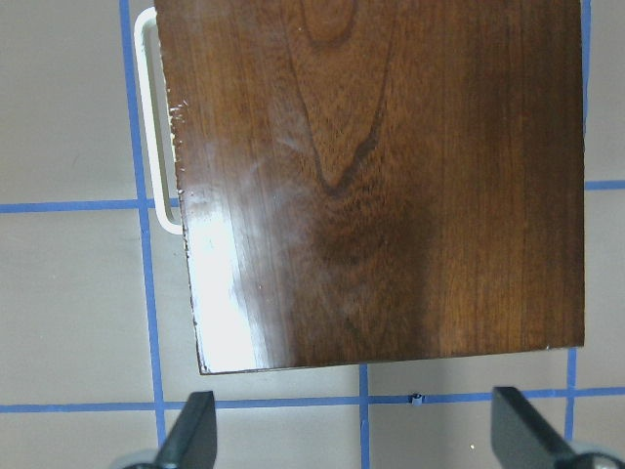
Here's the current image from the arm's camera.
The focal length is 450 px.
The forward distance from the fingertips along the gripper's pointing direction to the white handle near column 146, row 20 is 19 centimetres.
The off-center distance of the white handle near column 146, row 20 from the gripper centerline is 14 centimetres to the left.
